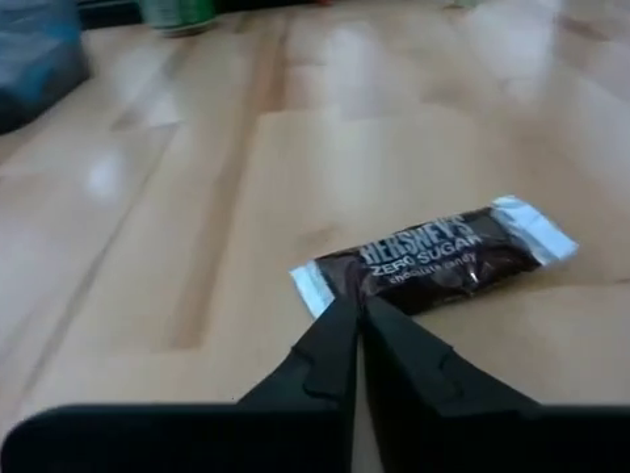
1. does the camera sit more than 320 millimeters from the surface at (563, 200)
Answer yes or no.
No.
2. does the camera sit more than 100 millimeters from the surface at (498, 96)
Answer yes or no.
Yes.
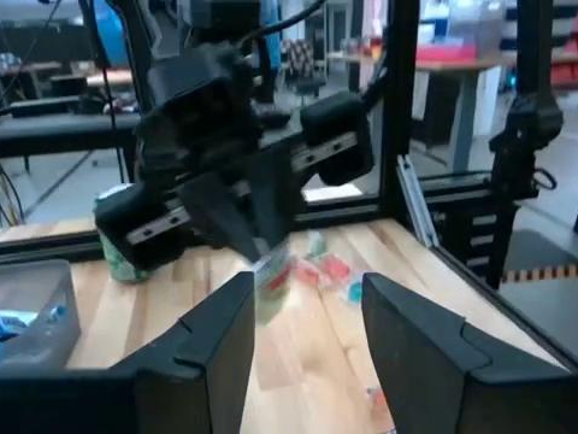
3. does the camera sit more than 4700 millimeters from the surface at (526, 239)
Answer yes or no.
No.
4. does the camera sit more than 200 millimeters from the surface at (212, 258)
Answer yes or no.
Yes.
